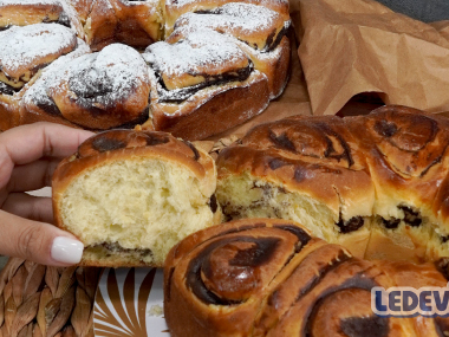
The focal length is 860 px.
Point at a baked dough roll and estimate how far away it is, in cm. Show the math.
Location: (134, 196)
Opposite edges: (54, 209), (215, 182)
Span in the image = sqrt((215 - 54)^2 + (209 - 182)^2) = 163 px
Real span: about 9.0 cm
Distance from the camera = focal length * real span / span in the image = 860 * 9.0 / 163 = 47.5 cm
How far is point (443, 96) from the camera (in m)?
0.673
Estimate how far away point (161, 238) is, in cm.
48.9
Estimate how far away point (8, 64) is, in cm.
64.7
